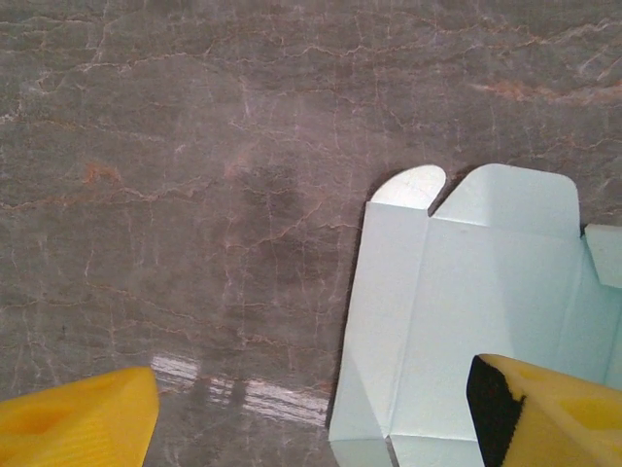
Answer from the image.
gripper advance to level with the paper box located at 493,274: 0.135 m.
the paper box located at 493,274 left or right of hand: Right.
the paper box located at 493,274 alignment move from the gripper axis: Right by 0.113 m, then down by 0.054 m.
